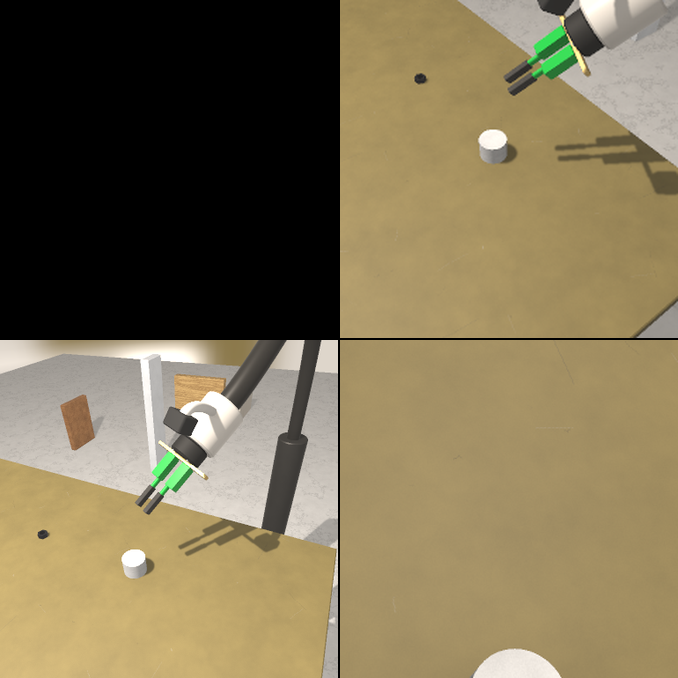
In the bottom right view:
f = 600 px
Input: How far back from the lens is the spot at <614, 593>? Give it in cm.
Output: Depth: 33.8 centimeters.
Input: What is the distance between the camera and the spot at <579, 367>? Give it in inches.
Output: Roughly 16.3 inches from the viewpoint.
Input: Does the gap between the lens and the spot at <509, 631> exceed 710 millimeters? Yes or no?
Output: no
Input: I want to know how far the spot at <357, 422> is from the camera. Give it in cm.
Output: That's 34.8 centimeters.
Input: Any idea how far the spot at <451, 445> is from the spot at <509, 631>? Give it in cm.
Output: I'd say 11.6 centimeters.
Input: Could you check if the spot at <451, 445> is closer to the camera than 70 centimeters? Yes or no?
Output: yes
